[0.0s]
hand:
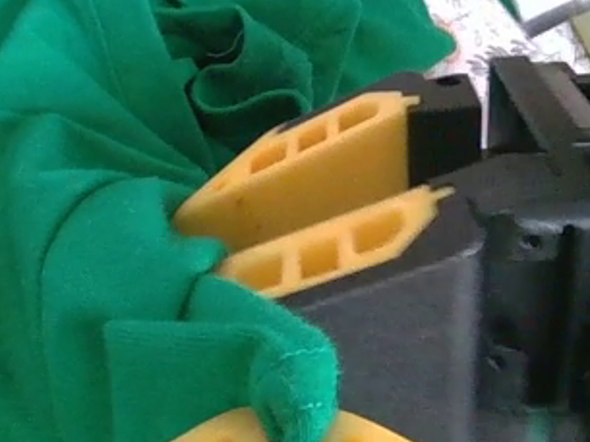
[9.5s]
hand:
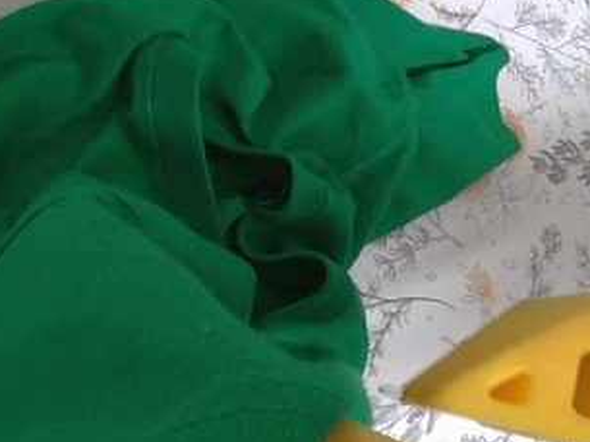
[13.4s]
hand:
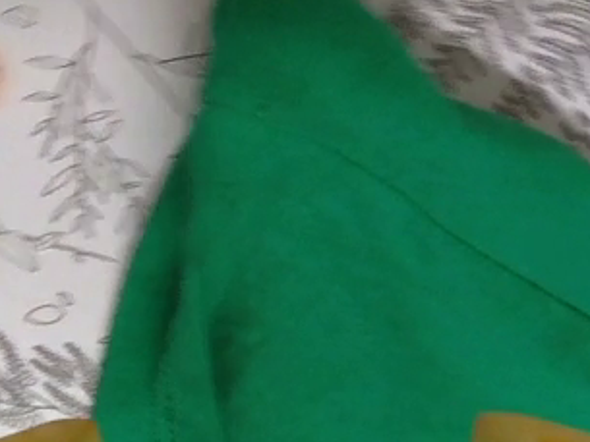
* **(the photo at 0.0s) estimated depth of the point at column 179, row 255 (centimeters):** 13.7
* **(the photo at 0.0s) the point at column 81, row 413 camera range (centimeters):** 13.8
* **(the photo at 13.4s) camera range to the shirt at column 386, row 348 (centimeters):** 19.2
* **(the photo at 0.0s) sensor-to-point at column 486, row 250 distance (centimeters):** 12.2
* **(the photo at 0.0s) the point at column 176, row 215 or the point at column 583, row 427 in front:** point at column 583, row 427
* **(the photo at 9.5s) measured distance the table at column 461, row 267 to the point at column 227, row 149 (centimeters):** 15.9
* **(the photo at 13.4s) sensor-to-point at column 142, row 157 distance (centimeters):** 17.7
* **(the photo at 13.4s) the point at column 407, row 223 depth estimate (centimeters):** 18.4
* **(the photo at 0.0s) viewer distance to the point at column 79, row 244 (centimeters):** 14.2
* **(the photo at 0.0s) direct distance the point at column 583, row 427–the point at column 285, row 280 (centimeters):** 6.0
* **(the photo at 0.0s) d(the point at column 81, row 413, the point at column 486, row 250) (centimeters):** 7.8
